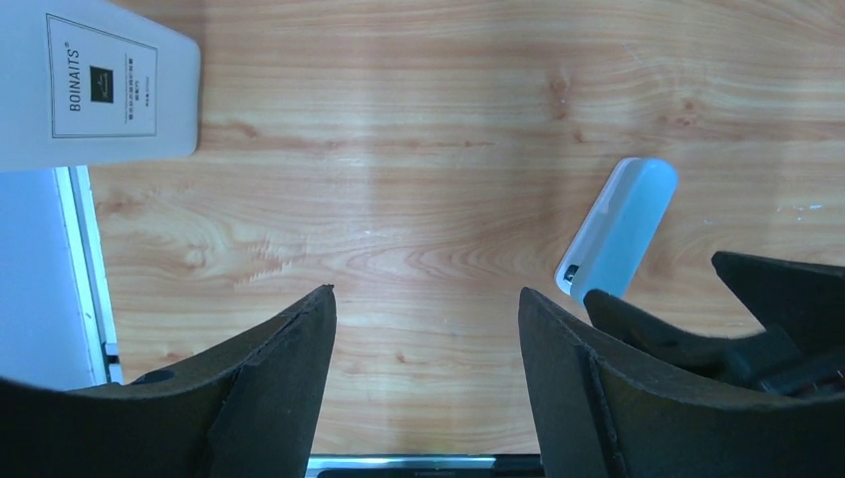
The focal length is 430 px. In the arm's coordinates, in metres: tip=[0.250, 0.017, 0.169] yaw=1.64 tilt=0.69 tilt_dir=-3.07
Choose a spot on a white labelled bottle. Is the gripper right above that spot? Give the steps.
White labelled bottle: pixel (99, 84)
Going straight down, the gripper lands at: (427, 221)
Gap right in the picture ≈ -0.148 m
Gap up in the picture ≈ 0.077 m
Picture right, in the arm's axes = (cos(yaw), sin(yaw)) = (cos(1.64), sin(1.64)) = (-0.069, 0.998)
Picture up, in the arm's axes = (-sin(yaw), cos(yaw)) = (-0.998, -0.069)
Move = gap right * picture right + gap up * picture up = -0.148 * (-0.069, 0.998) + 0.077 * (-0.998, -0.069) = (-0.067, -0.153) m
New position = tip + move = (0.250, 0.017) + (-0.067, -0.153) = (0.183, -0.136) m
Distance to move = sqrt((-0.067)^2 + (-0.153)^2) = 0.167 m
Lined up (within 0.02 m)? 0.167 >= 0.02, so no
